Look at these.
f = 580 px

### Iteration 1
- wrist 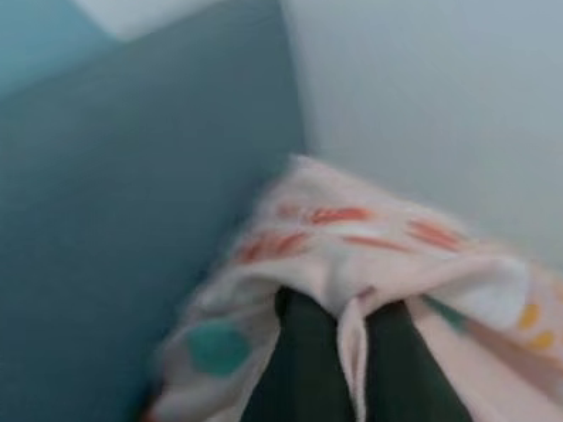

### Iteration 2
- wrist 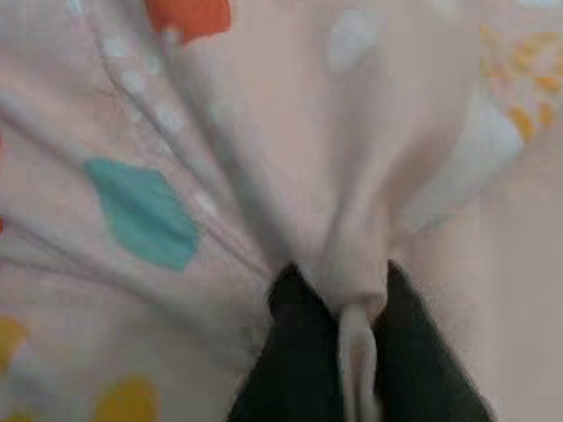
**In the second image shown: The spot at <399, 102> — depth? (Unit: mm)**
90 mm

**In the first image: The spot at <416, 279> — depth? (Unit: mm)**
96 mm

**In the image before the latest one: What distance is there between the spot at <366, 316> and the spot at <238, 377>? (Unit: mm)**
41 mm

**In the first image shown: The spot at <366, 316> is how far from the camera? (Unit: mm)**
83 mm

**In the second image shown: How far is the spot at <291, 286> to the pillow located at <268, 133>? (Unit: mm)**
25 mm

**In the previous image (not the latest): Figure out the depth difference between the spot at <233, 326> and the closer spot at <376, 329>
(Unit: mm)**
39 mm

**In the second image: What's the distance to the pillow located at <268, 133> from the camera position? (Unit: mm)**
94 mm

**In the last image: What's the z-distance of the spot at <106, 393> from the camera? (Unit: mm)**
104 mm

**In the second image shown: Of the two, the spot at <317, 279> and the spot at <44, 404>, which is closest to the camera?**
the spot at <317, 279>

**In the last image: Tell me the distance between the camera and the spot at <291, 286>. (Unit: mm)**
87 mm

